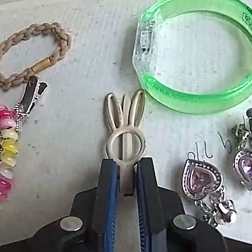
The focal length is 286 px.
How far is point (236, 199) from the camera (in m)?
0.11
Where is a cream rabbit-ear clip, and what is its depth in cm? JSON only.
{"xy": [125, 123], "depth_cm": 14.2}
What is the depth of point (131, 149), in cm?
13.6
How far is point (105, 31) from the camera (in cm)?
17.7
